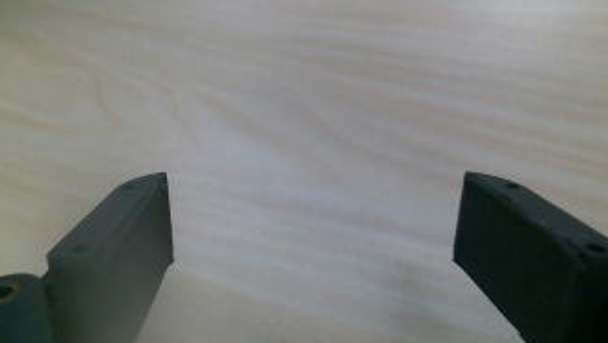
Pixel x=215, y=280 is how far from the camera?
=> 14.2 centimeters
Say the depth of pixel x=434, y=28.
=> 18.7 centimeters
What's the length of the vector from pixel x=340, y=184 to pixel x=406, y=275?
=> 4.0 centimeters
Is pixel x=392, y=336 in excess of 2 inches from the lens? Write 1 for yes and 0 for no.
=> 1
